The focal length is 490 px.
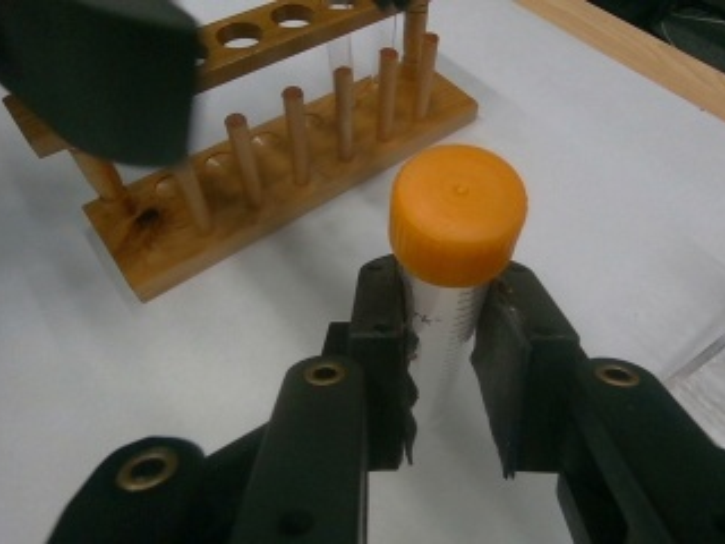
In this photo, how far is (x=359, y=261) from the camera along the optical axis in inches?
10.65

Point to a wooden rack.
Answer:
(288,146)

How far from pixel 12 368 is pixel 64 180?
123mm

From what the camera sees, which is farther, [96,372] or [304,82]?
[304,82]

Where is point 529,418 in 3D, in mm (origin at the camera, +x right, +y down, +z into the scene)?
(26, 23, 75)

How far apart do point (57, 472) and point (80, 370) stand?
0.149 feet

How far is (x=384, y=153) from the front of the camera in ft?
0.981

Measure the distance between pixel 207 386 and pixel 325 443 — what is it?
0.188 m

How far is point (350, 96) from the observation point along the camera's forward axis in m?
0.257

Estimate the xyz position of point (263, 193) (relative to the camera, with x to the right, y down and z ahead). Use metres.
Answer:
(-0.054, -0.044, 0.279)

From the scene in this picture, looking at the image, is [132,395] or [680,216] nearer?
[132,395]

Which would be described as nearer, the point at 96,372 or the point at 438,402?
the point at 438,402

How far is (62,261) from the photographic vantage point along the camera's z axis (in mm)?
272

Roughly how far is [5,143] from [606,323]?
376 mm

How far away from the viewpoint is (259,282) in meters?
0.264

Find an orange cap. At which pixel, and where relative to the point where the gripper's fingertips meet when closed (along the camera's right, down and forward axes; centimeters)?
(458, 211), offset (-0.4, -1.4, -5.3)

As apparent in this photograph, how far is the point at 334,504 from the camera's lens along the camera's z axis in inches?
1.96

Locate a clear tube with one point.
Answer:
[440,325]

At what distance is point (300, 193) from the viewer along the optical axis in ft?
0.918

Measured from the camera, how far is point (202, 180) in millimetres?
285
